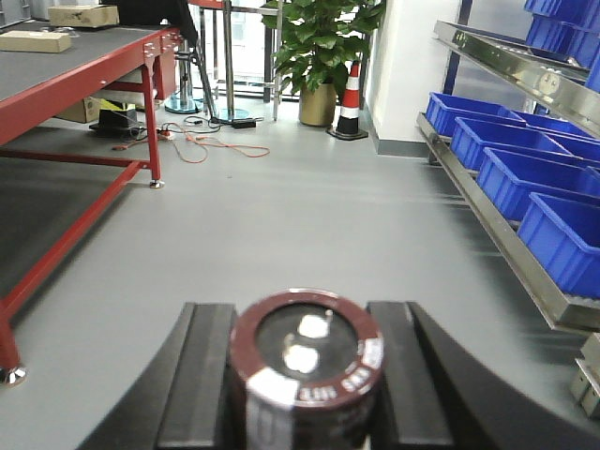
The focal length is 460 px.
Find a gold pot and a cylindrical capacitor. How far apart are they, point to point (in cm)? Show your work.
Gold pot: pixel (320, 105), depth ≈ 335.5 cm
Cylindrical capacitor: pixel (305, 361), depth ≈ 9.0 cm
Gap across the image ≈ 79.3 cm
Depth gap = 335.5 - 9.0 = 326.5 cm
Distance = √(gap across the image² + depth gap²) = √(79.3² + 326.5²) = 336.0 cm
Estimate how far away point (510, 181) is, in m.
1.690
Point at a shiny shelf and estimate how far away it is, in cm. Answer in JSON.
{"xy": [505, 61], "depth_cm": 178.9}
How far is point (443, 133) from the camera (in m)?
2.447
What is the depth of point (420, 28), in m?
2.677
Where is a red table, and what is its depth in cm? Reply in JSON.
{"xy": [84, 90], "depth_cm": 165.2}
